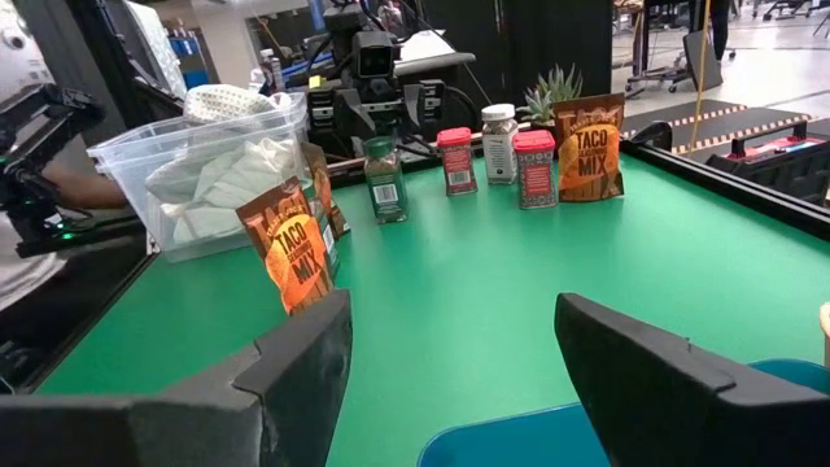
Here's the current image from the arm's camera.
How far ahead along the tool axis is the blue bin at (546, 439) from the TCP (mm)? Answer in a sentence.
In the gripper's forward direction, the gap from the tips to the blue bin at (546, 439) measures 59 millimetres.

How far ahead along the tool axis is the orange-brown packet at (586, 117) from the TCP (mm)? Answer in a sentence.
In the gripper's forward direction, the gap from the tips to the orange-brown packet at (586, 117) measures 402 millimetres.

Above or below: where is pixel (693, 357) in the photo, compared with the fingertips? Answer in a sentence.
In the photo, pixel (693, 357) is below the fingertips.

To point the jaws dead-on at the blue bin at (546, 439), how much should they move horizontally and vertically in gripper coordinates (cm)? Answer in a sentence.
The in-plane displacement from the gripper axis to the blue bin at (546, 439) amounts to 5.0 centimetres right and 10.7 centimetres down.

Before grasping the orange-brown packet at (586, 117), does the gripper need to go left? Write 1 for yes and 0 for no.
0

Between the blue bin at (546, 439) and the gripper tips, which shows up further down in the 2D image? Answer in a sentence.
In the 2D image, the blue bin at (546, 439) appears further down.

